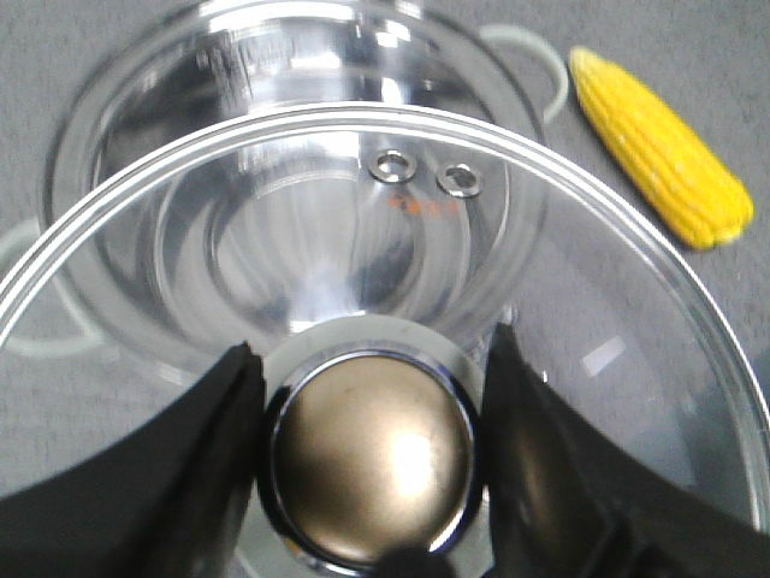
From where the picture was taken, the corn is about 39.0 centimeters away.
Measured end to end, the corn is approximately 17.7 centimeters.
